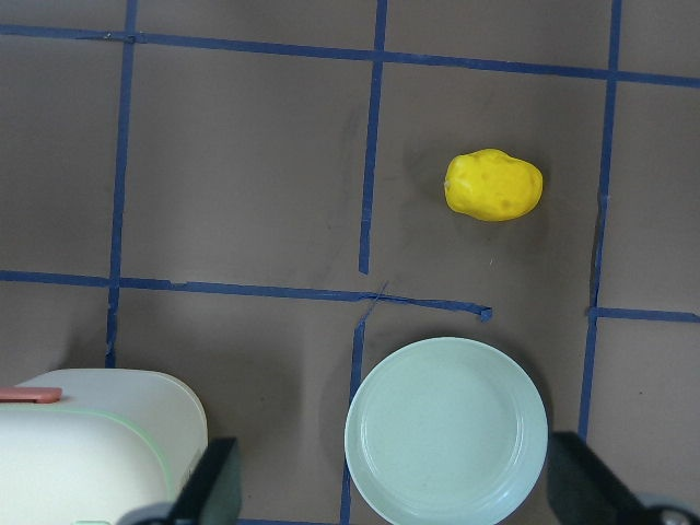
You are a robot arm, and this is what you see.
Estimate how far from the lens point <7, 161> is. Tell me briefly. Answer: Point <7, 161> appears at a camera distance of 0.49 m.
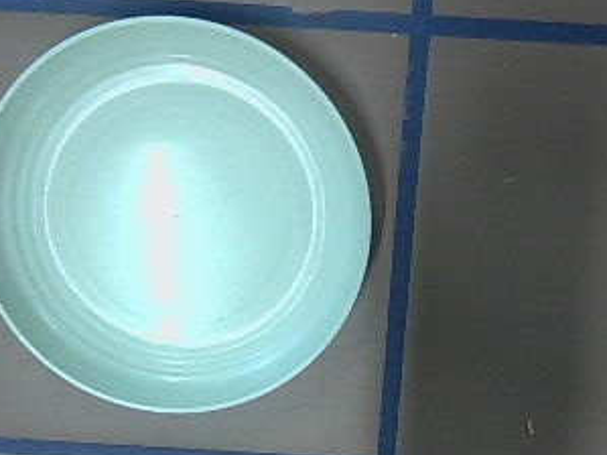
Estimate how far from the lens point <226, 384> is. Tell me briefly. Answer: Point <226, 384> appears at a camera distance of 0.50 m.
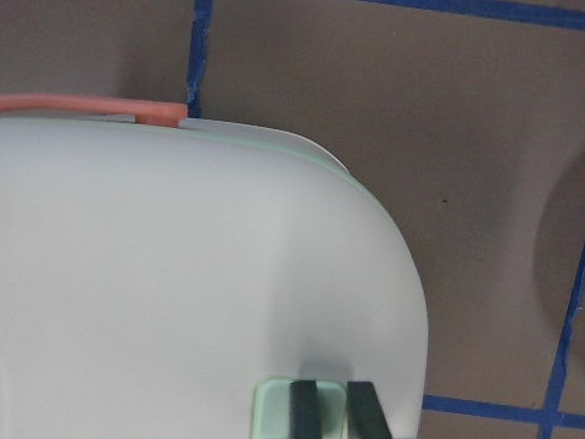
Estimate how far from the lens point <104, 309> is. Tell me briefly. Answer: Point <104, 309> appears at a camera distance of 0.16 m.
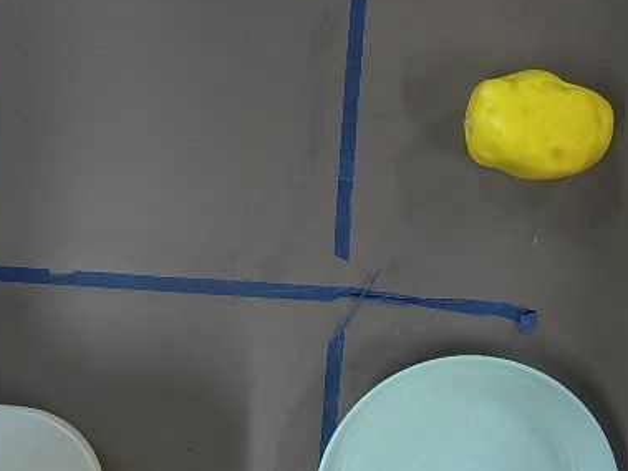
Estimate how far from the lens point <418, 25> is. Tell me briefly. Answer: Point <418, 25> appears at a camera distance of 0.50 m.
